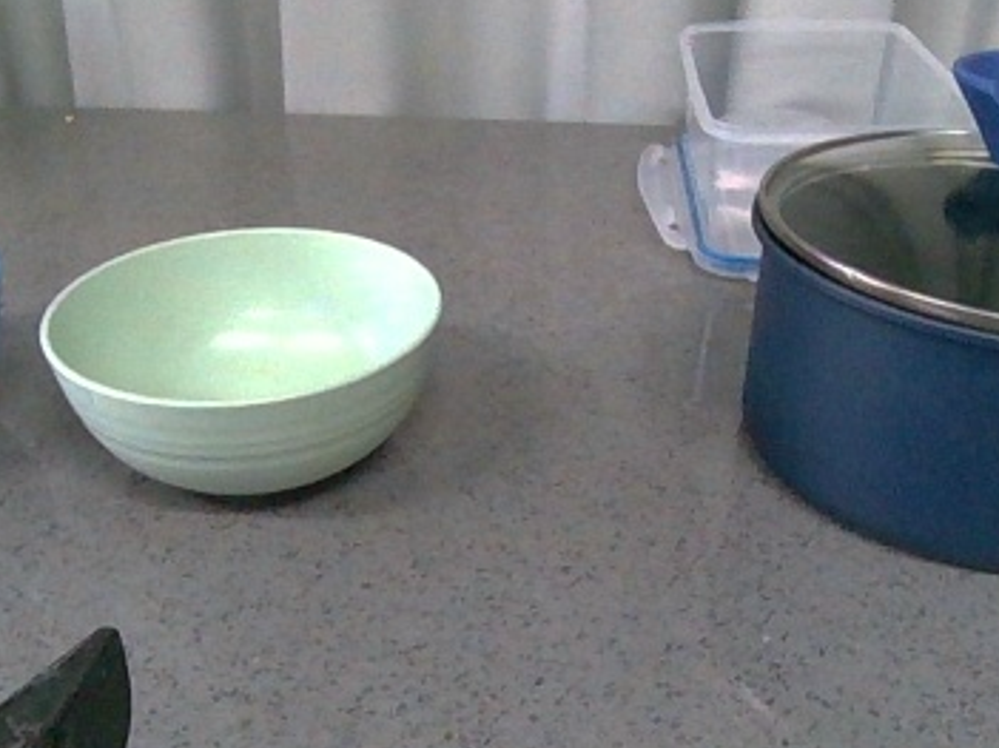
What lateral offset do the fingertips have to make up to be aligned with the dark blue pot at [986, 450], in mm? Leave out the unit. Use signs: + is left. -141
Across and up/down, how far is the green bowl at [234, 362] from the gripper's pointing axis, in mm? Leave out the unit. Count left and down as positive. (105, 138)
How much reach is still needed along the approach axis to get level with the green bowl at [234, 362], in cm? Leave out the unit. 31.6
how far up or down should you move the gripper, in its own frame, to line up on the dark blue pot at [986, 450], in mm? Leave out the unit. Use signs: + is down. 108
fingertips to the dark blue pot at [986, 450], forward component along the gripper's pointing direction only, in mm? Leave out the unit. 206
